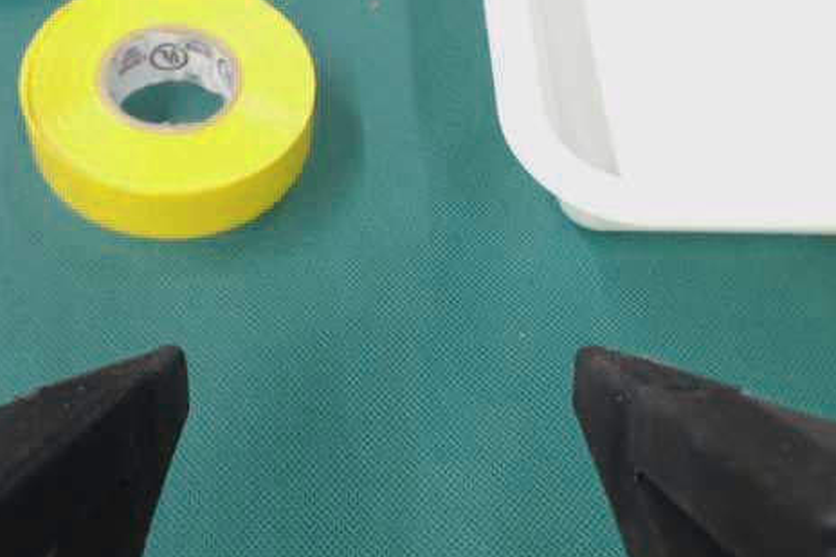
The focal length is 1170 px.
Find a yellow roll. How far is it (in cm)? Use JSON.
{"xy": [74, 85], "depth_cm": 29.0}
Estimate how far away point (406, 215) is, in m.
0.302
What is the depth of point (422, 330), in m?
0.284
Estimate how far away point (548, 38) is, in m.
0.337
